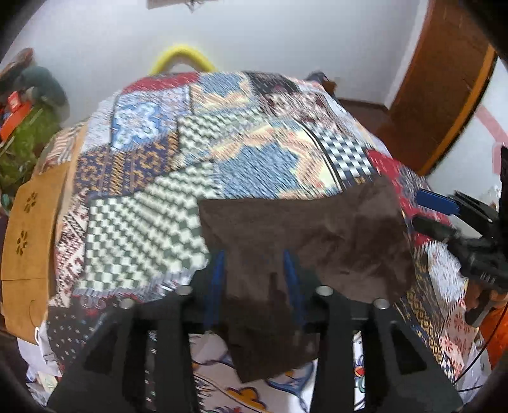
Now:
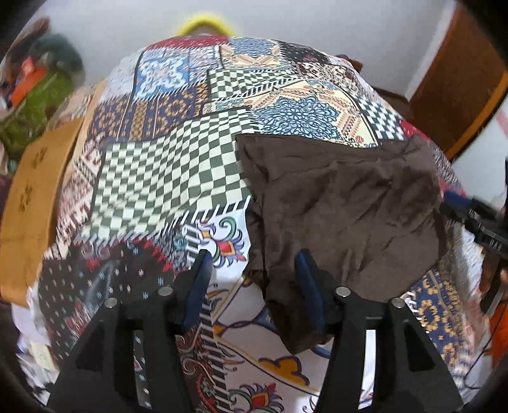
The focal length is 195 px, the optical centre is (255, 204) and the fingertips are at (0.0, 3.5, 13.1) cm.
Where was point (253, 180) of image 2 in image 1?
[211, 248]
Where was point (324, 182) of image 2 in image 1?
[273, 245]
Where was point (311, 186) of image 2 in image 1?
[261, 249]
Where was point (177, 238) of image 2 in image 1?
[156, 296]
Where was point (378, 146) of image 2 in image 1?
[340, 189]
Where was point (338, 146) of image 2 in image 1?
[290, 204]
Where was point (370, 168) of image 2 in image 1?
[318, 225]
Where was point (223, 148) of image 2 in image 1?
[188, 209]
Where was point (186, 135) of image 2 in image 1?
[159, 193]
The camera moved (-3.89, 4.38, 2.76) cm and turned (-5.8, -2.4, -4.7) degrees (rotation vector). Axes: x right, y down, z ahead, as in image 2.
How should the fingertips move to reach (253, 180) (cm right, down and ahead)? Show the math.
Match in image 1: (211, 248)
Lens distortion: small
With the camera's turn undone = (211, 248) rotated by (5.8, 2.4, 4.7) degrees = (218, 224)
Shift in y = 224 - 180 = 44 px
Pixels from centre = 224 - 204 = 20 px
Depth = (focal length * move down - pixels from centre * move ahead) / shift = (195 * 4.38 - 20 * 2.76) / 44 = (854.1 - 55.2) / 44 = 798.9 / 44 = 18.2 cm
Right of the camera = (x - centre x) * depth / focal length = (253 - 255) * 18.2 / 195 = -0.2 cm
Down from the camera = (y - centre y) * depth / focal length = (180 - 204) * 18.2 / 195 = -2.2 cm
From the fingertips = (right, down, depth) - fingertips = (-0.2, -2.2, 18.2) - (0.0, 3.5, 13.1) = (-0.2, -5.7, 5.1) cm
Between the fingers? no
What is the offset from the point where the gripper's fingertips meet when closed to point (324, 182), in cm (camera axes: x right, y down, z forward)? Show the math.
Match in image 1: (273, 245)
Lens distortion: small
With the camera's turn undone = (273, 245) rotated by (5.8, 2.4, 4.7) degrees = (278, 227)
Shift in x = 278 - 324 = -46 px
Pixels from centre = 278 - 255 = 23 px
Depth = (focal length * move right - pixels from centre * move ahead) / shift = (195 * (-3.89) - 23 * 2.76) / (-46) = (-758.55 - 63.48) / (-46) = -822.03 / (-46) = 17.9 cm
Right of the camera ~ 6.7 cm
Down from the camera ~ -2.1 cm
From the fingertips = (right, down, depth) - fingertips = (6.7, -2.1, 17.9) - (0.0, 3.5, 13.1) = (6.7, -5.6, 4.8) cm
Between the fingers? no
